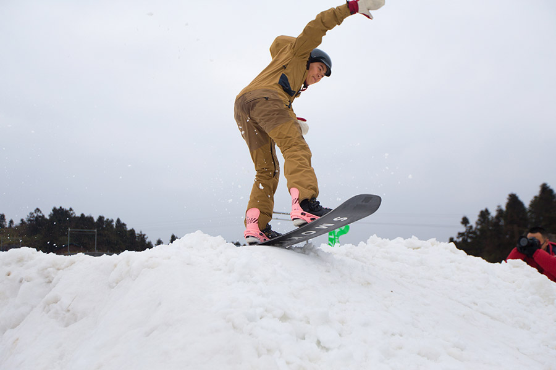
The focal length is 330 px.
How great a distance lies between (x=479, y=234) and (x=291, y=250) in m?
31.9

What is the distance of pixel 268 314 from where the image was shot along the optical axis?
1717 millimetres

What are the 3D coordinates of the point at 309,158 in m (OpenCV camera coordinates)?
(0.28, -0.24, 2.86)

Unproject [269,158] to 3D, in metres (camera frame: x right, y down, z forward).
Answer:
(-0.09, -0.28, 3.45)

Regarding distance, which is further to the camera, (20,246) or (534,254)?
(534,254)

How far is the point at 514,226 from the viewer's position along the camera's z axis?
2575cm

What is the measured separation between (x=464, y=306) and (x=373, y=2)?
105 inches

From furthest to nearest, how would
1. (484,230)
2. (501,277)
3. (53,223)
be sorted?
(484,230) → (53,223) → (501,277)

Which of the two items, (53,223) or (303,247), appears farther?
(53,223)

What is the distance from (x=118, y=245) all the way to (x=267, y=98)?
12.2m

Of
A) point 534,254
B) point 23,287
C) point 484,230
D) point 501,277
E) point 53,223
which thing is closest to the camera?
point 23,287

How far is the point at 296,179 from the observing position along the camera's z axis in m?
2.73

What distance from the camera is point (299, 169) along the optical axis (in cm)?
275

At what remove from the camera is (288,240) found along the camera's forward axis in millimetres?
2988

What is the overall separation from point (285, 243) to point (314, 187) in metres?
0.69

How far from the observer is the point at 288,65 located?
3100 millimetres

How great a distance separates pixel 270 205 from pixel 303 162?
85 cm

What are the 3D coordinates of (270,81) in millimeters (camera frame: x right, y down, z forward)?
(-73, -975, 3064)

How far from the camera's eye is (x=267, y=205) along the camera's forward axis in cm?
344

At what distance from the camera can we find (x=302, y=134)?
3.19 m

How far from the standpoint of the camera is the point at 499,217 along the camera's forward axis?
2738 centimetres

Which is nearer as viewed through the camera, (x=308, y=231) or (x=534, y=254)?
(x=308, y=231)

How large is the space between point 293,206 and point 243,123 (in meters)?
1.09
